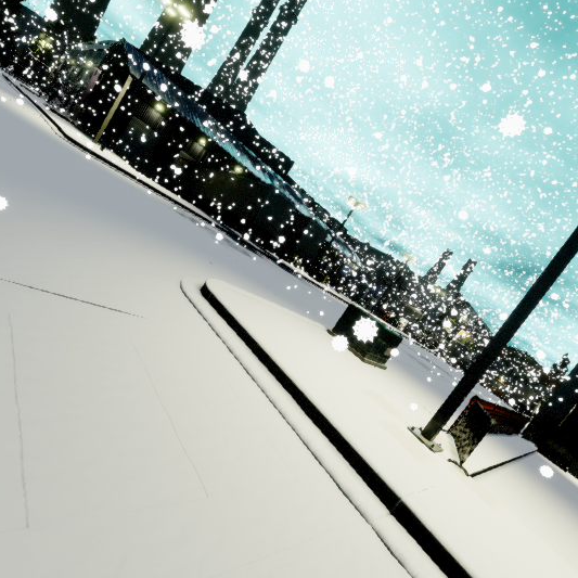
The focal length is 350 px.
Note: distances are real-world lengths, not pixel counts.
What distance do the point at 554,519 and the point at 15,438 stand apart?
9234 millimetres

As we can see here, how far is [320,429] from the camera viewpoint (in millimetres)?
4136

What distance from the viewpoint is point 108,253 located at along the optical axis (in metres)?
5.60

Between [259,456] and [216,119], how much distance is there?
37218 millimetres

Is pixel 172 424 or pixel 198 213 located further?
pixel 198 213

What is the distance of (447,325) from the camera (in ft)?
18.7

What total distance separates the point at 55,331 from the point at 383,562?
3.30m

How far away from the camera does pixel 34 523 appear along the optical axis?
61.2 inches

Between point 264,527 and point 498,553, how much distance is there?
283 centimetres

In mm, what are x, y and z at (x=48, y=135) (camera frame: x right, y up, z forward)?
(-10654, 6812, 15196)

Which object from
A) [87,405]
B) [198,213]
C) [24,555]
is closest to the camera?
[24,555]

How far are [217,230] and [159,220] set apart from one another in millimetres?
11616

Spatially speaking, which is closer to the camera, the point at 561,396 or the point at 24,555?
the point at 24,555

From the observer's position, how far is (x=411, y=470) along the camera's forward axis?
4175 mm

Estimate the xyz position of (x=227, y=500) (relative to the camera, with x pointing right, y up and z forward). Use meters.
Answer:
(-0.43, -1.46, 2.38)

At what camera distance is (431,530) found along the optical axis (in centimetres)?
317

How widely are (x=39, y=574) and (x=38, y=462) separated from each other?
56 cm

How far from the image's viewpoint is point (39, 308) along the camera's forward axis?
308 cm

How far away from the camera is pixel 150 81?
25.9 metres

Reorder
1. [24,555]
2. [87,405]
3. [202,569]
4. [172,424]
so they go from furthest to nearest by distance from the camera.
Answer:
[172,424], [87,405], [202,569], [24,555]

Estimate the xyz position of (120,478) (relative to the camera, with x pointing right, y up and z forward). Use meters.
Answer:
(-1.00, -1.12, 2.02)

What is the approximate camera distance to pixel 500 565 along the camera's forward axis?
333cm

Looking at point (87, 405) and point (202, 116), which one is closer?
point (87, 405)
